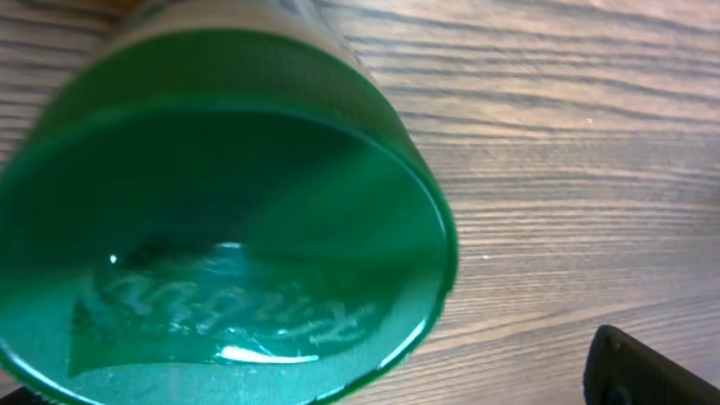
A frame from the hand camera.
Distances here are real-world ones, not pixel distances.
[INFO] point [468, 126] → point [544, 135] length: 1.3 in.
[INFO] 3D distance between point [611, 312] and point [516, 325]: 2.5 in.
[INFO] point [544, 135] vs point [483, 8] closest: Point [483, 8].
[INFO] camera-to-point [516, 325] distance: 9.3 in.
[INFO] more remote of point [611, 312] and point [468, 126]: Point [611, 312].
